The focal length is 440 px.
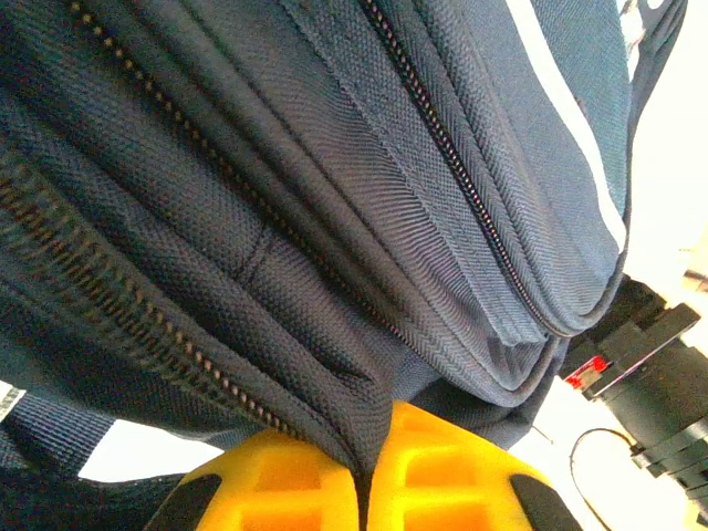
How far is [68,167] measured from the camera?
0.060m

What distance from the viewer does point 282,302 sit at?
0.245ft

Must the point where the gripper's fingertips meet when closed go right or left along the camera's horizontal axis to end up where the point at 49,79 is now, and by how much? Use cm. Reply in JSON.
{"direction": "left", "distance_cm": 4.2}

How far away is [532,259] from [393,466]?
68 millimetres

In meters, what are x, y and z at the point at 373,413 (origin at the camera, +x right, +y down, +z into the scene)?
(0.004, 0.025, 0.076)

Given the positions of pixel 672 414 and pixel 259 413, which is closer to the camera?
pixel 259 413

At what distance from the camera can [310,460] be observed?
6.9cm

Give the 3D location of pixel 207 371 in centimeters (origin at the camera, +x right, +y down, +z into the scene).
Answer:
(-2.1, 1.5, 6.4)

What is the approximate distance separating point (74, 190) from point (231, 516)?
4.9cm

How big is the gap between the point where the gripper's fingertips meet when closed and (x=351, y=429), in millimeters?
24

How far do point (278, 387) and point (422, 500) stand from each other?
0.027m

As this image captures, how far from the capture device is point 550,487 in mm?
61

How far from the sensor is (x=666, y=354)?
0.650 feet

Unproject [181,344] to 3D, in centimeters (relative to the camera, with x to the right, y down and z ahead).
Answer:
(-2.4, 1.1, 6.3)

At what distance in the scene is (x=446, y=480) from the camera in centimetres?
6.6

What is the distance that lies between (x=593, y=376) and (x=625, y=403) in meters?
0.025

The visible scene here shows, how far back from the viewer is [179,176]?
0.066 meters

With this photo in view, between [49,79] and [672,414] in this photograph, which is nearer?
[49,79]

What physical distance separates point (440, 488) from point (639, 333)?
0.181m

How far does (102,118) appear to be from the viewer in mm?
60

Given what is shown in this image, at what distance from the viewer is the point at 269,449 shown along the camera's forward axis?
71mm

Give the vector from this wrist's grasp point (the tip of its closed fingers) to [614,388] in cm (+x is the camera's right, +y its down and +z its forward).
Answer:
(12.3, 2.3, 11.1)

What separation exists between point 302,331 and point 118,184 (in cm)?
3.7

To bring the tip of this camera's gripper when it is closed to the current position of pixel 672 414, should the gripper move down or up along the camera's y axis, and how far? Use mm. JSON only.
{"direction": "down", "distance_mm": 34}
